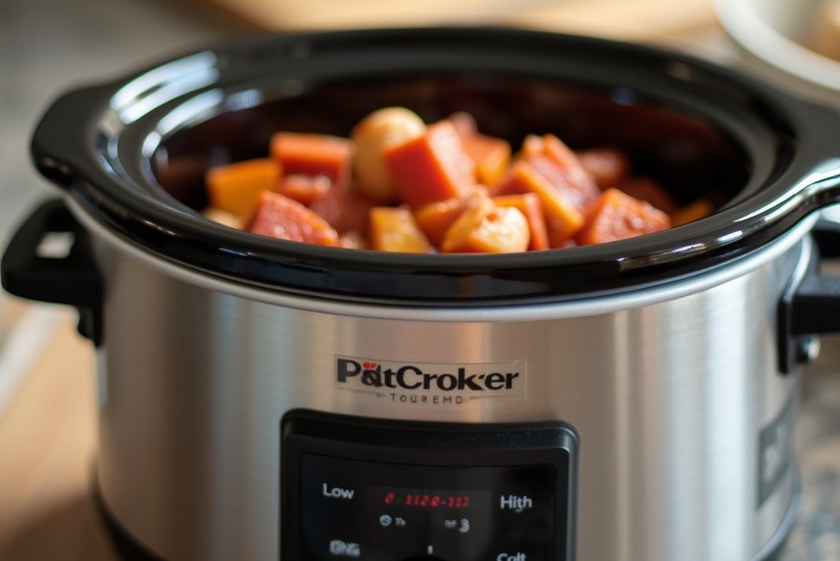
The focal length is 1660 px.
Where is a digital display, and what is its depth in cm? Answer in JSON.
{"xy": [424, 498], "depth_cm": 61.5}
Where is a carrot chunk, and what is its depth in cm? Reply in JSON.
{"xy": [289, 221], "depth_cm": 67.1}
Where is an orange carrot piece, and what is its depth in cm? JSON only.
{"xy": [431, 166], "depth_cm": 71.5}
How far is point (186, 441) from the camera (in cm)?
64.1
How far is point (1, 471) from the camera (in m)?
0.782
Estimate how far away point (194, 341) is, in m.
0.625
